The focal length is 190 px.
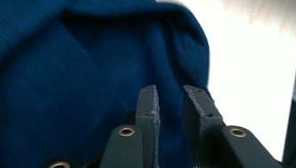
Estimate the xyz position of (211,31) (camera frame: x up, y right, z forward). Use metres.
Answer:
(0.059, 0.071, 0.216)

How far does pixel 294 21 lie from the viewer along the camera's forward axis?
250 millimetres

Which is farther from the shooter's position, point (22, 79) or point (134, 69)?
point (134, 69)

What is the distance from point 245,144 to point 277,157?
140 millimetres

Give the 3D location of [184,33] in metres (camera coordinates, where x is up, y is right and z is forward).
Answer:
(0.048, 0.035, 0.182)

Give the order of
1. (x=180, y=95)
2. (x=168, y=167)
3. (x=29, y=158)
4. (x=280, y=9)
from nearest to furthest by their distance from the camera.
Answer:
(x=29, y=158)
(x=168, y=167)
(x=180, y=95)
(x=280, y=9)

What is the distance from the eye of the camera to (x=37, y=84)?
11.7 centimetres

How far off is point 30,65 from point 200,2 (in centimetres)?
19.7

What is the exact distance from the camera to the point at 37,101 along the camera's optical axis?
114 mm

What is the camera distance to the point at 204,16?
0.737 feet

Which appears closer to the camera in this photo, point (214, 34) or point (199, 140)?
point (199, 140)

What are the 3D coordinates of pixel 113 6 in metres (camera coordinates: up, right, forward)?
(0.068, -0.031, 0.172)

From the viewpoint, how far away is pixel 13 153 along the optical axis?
0.10m

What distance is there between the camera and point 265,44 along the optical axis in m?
0.22

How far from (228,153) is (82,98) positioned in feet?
0.32

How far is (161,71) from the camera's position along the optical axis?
16.6 centimetres

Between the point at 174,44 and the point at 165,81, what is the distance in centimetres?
3.7

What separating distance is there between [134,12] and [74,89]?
9.1cm

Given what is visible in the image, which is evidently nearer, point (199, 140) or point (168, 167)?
point (199, 140)

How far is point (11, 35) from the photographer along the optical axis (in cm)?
11.6

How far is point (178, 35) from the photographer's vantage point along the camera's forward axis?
0.18 meters

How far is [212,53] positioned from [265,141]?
0.10 meters

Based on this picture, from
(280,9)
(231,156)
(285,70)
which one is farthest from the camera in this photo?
(280,9)
